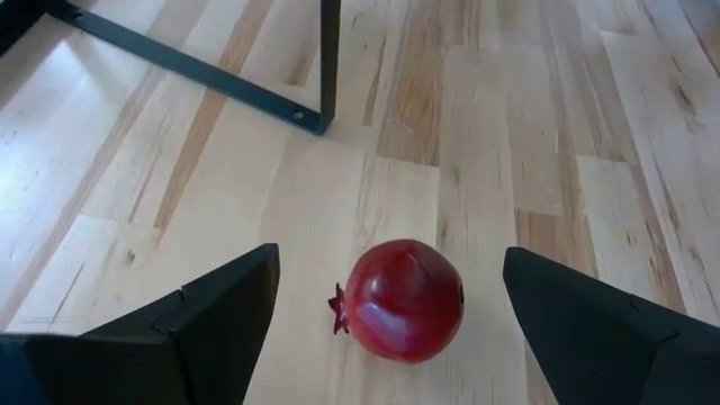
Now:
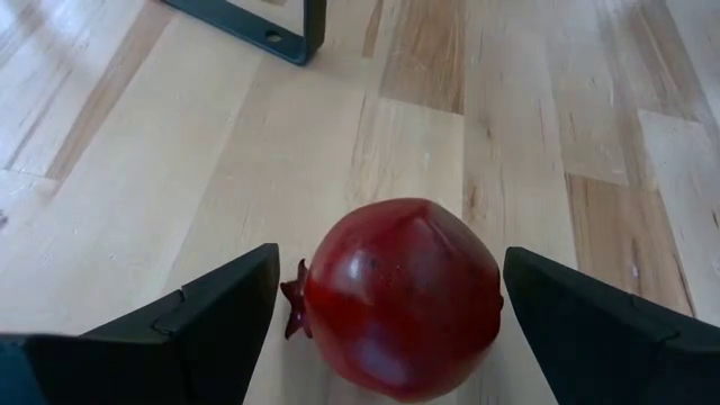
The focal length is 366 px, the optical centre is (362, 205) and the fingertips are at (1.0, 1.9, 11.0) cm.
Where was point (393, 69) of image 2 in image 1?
[386, 133]
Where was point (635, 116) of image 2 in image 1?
[573, 160]
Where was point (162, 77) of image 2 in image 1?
[222, 149]
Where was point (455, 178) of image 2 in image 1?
[431, 216]
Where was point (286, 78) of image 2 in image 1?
[308, 146]
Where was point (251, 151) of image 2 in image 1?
[286, 204]
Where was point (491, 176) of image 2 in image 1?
[458, 213]
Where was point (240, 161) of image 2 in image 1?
[279, 212]
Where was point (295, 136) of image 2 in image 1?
[316, 191]
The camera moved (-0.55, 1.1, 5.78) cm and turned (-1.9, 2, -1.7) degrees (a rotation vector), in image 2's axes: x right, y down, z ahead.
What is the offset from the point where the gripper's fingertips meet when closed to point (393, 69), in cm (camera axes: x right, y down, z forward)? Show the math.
In image 1: (386, 133)
Lens distortion: small
With the camera's turn undone = (386, 133) rotated by (1.9, -2, 1.7) degrees = (376, 121)
Parallax in y = 121 - 69 = 52 px
Pixels from centre = 121 - 205 = -84 px
Depth = (focal length * move down - pixels from centre * move ahead) / parallax = (366 * 1.1 - (-84) * 5.78) / 52 = (402.6 - (-485.52)) / 52 = 888.12 / 52 = 17.1 cm
Right of the camera = (x - centre x) * depth / focal length = (393 - 362) * 17.1 / 366 = 1.4 cm
Down from the camera = (y - centre y) * depth / focal length = (69 - 205) * 17.1 / 366 = -6.4 cm
From the fingertips = (right, down, depth) - fingertips = (1.4, -6.4, 17.1) - (1.0, 1.9, 11.0) = (0.4, -8.3, 6.1) cm
Between the fingers? no
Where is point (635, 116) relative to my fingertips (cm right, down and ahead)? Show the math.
In image 1: (573, 160)
Lens distortion: small
With the camera's turn undone = (573, 160) rotated by (1.9, -2, 1.7) degrees = (559, 155)
Parallax in x = 559 - 635 = -76 px
Pixels from centre = 559 - 362 = 197 px
Depth = (focal length * move right - pixels from centre * move ahead) / parallax = (366 * (-0.55) - 197 * 5.78) / (-76) = (-201.3 - 1138.66) / (-76) = -1339.96 / (-76) = 17.6 cm
Right of the camera: about 13.3 cm
Down from the camera: about -4.4 cm
From the fingertips = (right, down, depth) - fingertips = (13.3, -4.4, 17.6) - (1.0, 1.9, 11.0) = (12.3, -6.3, 6.6) cm
Between the fingers? no
